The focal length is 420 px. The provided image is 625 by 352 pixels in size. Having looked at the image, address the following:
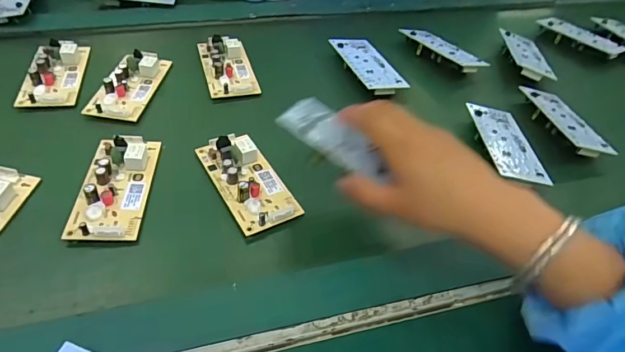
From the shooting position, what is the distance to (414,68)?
547mm

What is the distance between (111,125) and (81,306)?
7.62 inches

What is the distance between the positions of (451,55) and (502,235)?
320 mm

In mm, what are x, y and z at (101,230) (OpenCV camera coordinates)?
(-165, 42, 332)

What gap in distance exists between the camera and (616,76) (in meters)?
0.545

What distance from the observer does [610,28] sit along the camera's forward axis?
0.602 m

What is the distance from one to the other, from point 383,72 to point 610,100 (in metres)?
0.318

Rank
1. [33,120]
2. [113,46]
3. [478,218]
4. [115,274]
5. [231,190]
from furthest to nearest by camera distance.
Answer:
[113,46] → [33,120] → [231,190] → [115,274] → [478,218]

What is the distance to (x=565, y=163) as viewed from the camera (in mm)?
452

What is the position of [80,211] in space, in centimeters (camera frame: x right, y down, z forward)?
(-19.0, 2.9, 34.5)

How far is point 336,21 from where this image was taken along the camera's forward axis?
580 millimetres

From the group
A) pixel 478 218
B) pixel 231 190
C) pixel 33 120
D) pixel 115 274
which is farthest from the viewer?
pixel 33 120

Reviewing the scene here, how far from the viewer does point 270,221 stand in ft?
1.152

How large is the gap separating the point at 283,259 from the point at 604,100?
48.9cm

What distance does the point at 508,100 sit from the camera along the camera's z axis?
0.506 meters

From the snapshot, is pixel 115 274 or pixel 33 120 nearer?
pixel 115 274

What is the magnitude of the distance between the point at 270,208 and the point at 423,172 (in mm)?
146

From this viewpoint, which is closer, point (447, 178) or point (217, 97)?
point (447, 178)

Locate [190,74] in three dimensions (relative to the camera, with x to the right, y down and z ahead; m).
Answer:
(-0.142, -0.118, 0.492)

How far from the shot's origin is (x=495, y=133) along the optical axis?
42.9 centimetres

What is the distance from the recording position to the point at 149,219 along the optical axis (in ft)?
1.150

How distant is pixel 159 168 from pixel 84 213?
2.91 inches

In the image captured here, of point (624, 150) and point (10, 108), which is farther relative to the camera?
point (624, 150)
